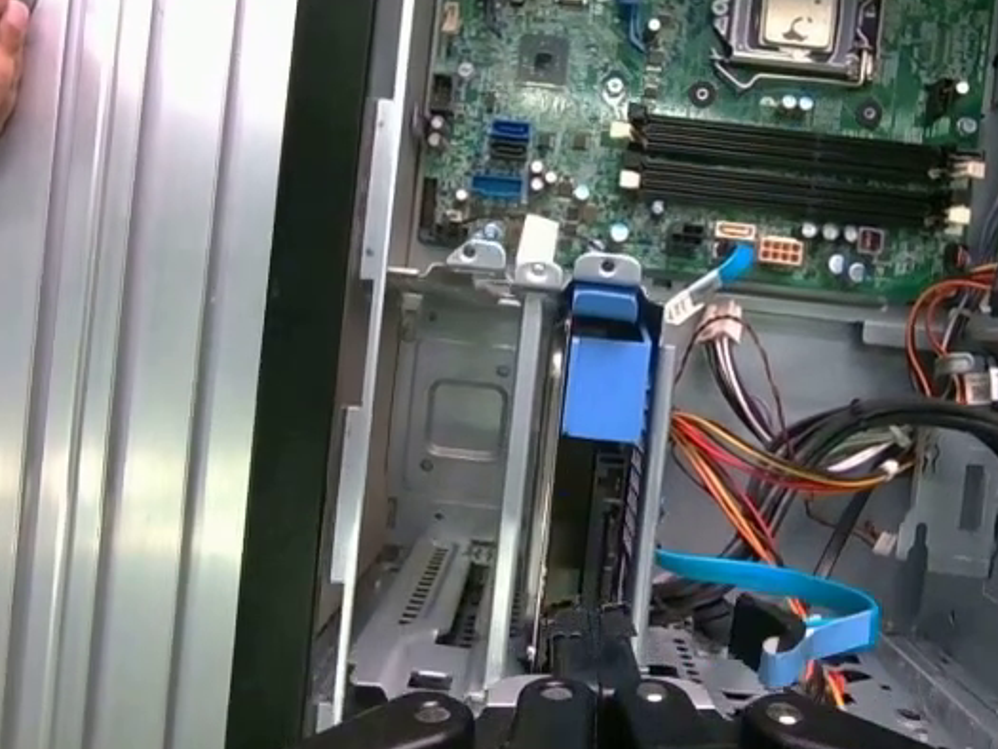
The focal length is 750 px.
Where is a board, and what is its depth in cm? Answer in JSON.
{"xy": [550, 63], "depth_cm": 33.4}
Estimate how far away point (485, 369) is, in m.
0.353
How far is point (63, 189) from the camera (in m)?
0.355
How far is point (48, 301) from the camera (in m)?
0.356
